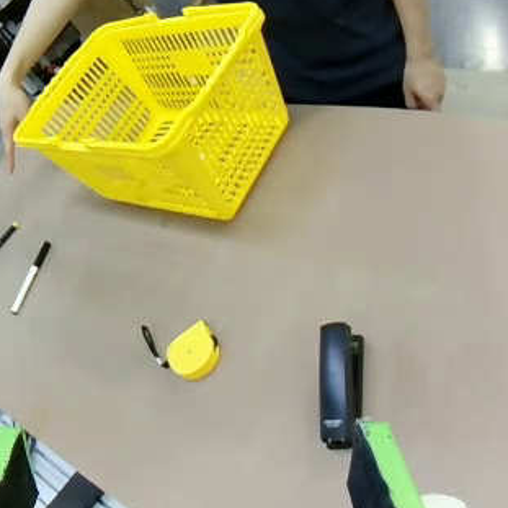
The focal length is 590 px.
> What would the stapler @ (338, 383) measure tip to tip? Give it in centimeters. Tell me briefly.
Probably 12.0 cm.
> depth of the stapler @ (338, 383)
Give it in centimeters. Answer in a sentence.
The depth is 52.6 cm.
